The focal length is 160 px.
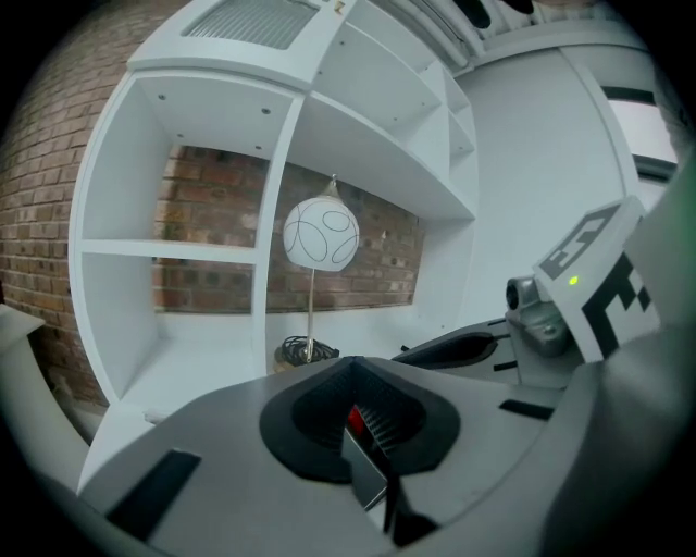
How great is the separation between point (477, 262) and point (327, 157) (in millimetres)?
635

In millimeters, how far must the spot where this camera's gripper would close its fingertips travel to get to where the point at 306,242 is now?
168

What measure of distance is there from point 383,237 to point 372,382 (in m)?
0.66

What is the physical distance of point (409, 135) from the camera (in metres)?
0.46

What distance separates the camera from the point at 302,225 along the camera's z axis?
0.22 m

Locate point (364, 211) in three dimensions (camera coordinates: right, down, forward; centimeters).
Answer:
(5.6, -24.8, 61.5)

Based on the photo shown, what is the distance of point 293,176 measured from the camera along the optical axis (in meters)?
0.45

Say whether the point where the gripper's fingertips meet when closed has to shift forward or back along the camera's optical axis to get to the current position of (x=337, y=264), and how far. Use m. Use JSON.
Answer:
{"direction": "forward", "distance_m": 0.147}

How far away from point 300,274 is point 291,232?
31.4cm

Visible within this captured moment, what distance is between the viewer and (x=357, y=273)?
64.8cm

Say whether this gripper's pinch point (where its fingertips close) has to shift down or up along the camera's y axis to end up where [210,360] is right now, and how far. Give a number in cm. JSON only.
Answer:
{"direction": "down", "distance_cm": 13.7}

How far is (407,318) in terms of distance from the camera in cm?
75.6

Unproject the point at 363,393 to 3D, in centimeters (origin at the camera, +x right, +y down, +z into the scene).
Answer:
(0.8, 7.1, 8.6)

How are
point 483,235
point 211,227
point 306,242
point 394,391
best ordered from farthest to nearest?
point 483,235, point 211,227, point 306,242, point 394,391

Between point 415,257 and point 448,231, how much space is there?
23.1cm

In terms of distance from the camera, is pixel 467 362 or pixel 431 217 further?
pixel 431 217

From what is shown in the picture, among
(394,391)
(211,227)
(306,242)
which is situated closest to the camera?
(394,391)

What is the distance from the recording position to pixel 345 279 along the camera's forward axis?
2.042ft

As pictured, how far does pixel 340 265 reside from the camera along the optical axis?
0.870ft

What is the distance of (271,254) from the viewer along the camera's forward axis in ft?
1.53

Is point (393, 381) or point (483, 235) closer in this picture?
point (393, 381)

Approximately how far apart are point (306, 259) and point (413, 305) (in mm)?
679

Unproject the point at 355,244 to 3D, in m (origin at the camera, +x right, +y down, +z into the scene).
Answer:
(0.008, -0.050, 0.261)

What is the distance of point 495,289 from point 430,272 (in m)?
0.29

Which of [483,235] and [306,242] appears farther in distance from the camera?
[483,235]

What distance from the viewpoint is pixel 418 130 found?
43.1cm

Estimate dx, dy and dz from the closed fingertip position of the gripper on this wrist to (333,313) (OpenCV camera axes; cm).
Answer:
(-6.4, 7.5, 42.2)
